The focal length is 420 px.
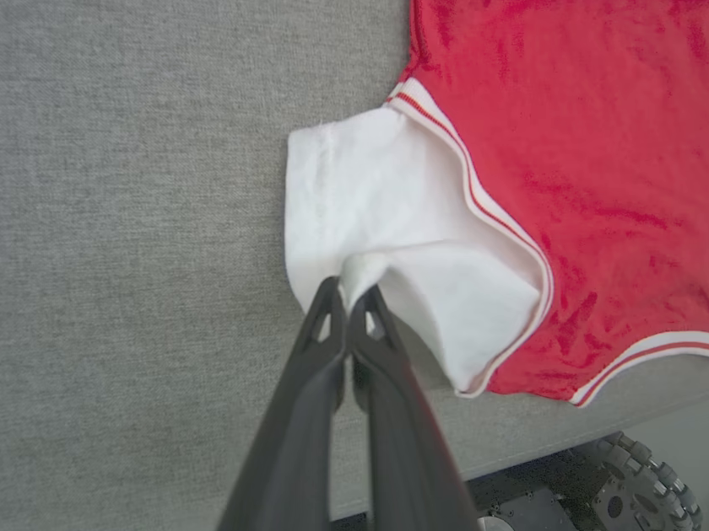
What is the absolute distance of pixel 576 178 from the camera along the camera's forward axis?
0.217 metres

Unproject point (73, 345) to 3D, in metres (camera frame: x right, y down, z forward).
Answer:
(-0.101, 0.029, 0.140)

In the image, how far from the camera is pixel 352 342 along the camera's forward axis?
0.267 feet

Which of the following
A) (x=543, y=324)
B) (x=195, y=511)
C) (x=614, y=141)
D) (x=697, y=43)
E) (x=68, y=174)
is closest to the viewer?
(x=68, y=174)

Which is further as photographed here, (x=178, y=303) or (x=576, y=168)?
(x=576, y=168)

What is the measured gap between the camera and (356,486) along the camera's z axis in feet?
0.612

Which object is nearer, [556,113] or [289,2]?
[289,2]

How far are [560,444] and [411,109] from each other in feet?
0.657

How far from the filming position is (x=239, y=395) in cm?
16.4

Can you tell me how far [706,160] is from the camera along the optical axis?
0.263m

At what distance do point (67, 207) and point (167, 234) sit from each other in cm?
3.4

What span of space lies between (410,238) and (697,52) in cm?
25.1

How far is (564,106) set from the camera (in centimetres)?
21.5

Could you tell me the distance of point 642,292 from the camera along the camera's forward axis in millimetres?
233

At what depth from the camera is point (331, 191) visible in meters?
0.161

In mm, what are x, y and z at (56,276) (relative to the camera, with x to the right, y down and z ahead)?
(-104, 4, 137)

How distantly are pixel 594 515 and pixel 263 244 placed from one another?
0.524m

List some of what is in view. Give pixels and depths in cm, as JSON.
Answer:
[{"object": "white sleeve", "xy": [386, 215], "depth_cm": 16.5}]
